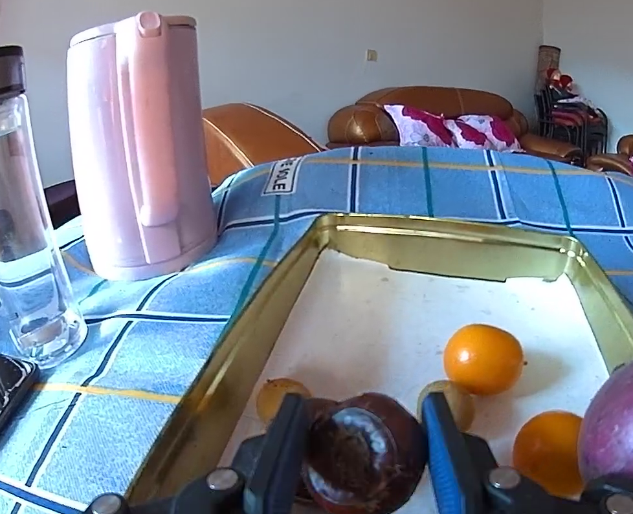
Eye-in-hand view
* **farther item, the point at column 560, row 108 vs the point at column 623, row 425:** the point at column 560, row 108
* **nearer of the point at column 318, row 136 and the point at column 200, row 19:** the point at column 200, row 19
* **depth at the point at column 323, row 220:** 0.28 meters
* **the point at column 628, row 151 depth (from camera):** 2.80 meters
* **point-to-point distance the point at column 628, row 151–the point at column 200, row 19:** 3.73 meters
